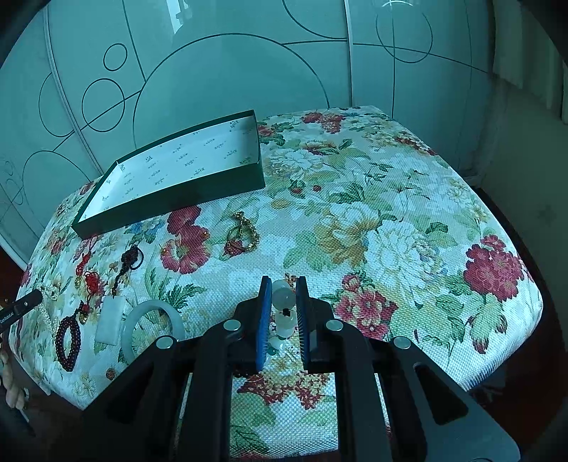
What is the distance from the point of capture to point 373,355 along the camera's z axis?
0.217ft

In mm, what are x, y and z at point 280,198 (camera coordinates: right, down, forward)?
(-5, -34, 239)

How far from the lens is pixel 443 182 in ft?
0.738

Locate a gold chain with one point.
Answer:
(243, 231)

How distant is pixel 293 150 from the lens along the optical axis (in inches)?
12.11

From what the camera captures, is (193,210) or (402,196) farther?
(193,210)

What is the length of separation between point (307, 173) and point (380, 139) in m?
0.151

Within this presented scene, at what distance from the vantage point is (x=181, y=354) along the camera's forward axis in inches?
2.55

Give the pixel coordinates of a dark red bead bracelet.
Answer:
(67, 338)

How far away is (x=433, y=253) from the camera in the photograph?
0.545 feet

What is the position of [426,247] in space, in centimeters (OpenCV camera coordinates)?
(13.1, 1.7, 17.2)

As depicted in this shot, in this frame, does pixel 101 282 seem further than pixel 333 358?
Yes

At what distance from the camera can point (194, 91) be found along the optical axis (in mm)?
388

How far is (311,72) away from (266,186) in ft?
1.123

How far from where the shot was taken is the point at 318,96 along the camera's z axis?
44.4cm

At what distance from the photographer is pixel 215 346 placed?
0.216ft

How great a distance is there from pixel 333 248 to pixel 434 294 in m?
0.098

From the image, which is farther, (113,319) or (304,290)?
(113,319)

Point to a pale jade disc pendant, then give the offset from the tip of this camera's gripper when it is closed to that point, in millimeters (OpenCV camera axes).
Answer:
(283,295), offset (-2, 1, -8)

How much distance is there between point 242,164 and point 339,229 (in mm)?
174
